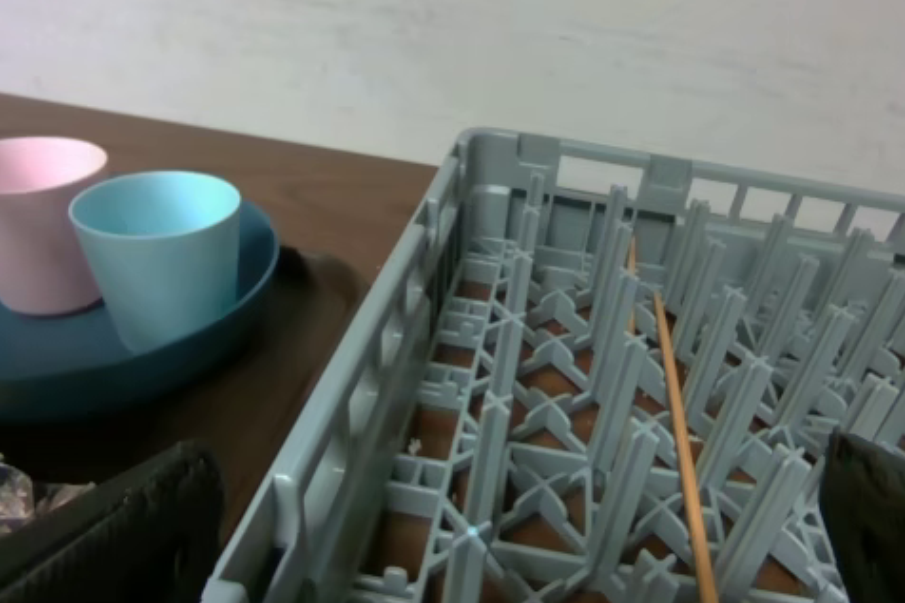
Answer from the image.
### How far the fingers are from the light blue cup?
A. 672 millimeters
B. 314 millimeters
B

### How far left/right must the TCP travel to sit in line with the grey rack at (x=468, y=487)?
Left by 17 millimeters

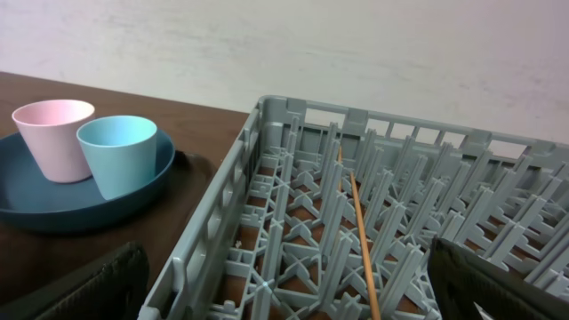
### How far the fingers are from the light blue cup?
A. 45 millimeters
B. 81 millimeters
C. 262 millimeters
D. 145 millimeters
C

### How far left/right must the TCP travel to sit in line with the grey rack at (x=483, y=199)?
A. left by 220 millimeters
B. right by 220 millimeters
B

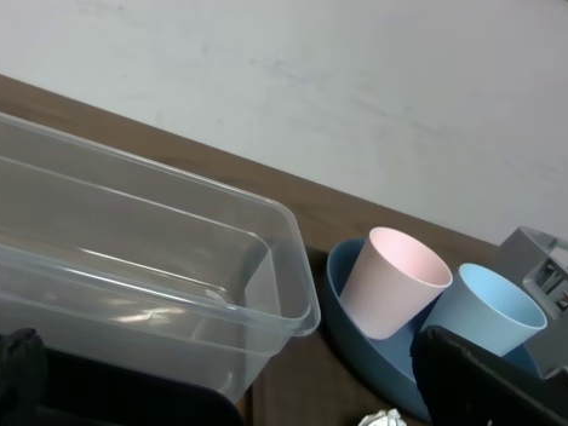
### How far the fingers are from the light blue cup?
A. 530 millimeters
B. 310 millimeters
B

